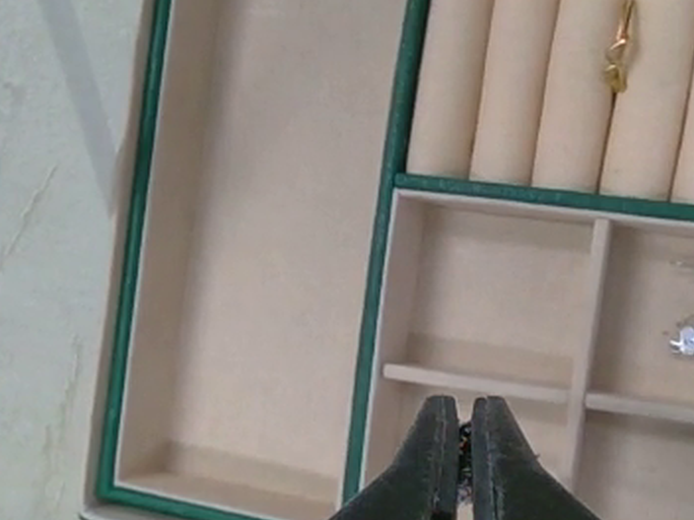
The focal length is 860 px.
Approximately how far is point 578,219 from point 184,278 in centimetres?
10.5

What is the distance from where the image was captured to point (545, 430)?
19.5cm

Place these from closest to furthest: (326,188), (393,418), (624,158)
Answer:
(624,158), (393,418), (326,188)

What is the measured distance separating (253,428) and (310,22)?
105mm

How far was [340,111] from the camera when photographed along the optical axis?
0.724ft

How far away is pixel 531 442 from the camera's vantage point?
19.6 cm

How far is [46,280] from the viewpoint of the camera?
11.96 inches

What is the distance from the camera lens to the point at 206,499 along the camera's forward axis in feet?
0.696

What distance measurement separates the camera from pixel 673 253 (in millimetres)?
187

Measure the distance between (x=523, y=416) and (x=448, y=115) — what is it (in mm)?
72

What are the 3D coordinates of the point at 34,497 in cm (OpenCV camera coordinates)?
(-10.5, 8.1, 30.2)

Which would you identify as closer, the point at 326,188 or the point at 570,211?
the point at 570,211

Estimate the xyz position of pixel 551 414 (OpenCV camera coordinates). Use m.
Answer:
(0.048, 0.036, 0.194)

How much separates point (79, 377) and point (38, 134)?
0.270ft

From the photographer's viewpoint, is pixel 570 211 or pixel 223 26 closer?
pixel 570 211

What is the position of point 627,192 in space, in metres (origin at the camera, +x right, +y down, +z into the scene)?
(0.061, -0.015, 0.180)

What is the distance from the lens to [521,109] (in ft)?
0.626

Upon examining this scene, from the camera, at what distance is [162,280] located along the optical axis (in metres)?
0.228

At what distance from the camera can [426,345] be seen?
20.5cm

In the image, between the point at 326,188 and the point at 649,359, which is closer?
the point at 649,359

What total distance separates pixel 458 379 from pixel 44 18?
201mm

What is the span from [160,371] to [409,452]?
0.129 metres

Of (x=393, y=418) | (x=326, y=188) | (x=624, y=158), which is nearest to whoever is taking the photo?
(x=624, y=158)
